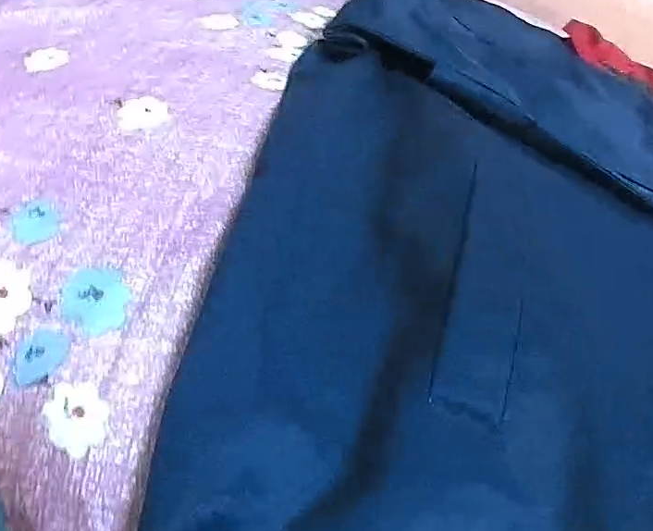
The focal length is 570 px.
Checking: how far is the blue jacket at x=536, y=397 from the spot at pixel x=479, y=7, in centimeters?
40 cm
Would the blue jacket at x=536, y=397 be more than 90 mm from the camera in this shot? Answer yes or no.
yes
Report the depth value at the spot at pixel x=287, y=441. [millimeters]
134 mm
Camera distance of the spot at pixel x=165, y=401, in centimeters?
15 cm
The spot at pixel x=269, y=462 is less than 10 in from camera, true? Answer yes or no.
yes
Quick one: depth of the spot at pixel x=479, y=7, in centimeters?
45 cm
